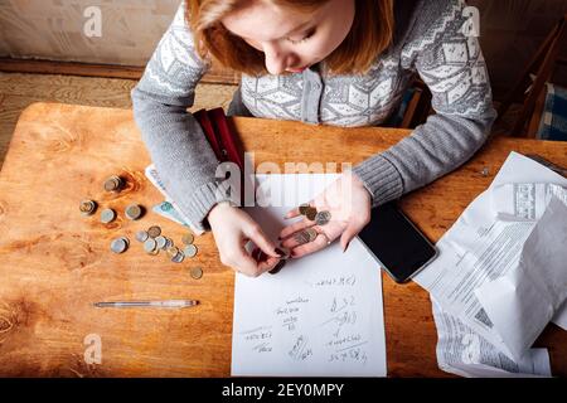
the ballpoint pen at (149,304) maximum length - 144 millimeters.
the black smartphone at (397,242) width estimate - 74 millimeters.
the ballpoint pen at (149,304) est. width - 7 millimeters.
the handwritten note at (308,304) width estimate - 202 millimeters.
